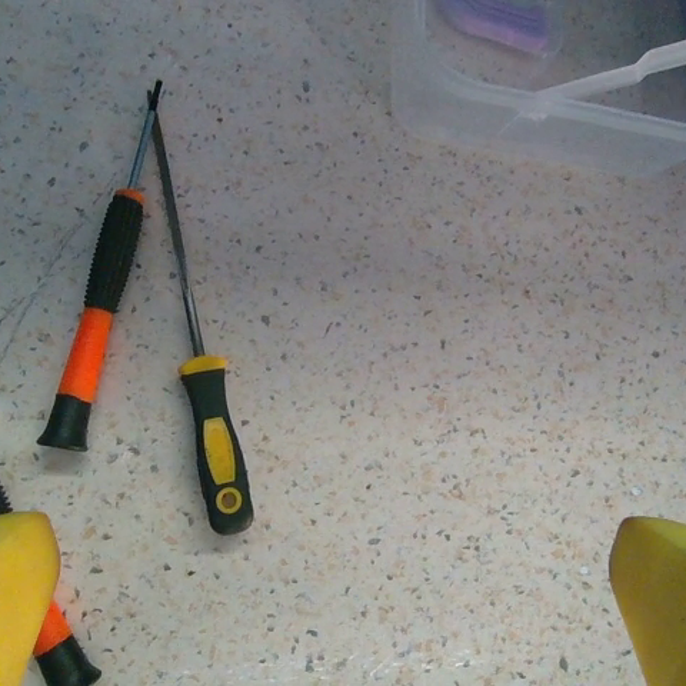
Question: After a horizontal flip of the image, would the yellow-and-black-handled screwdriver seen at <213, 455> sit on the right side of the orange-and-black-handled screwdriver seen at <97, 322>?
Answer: no

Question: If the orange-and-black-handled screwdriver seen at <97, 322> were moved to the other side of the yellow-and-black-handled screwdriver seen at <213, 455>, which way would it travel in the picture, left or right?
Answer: right

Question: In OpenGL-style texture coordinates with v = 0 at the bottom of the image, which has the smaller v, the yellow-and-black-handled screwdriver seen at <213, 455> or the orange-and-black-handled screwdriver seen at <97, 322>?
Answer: the yellow-and-black-handled screwdriver

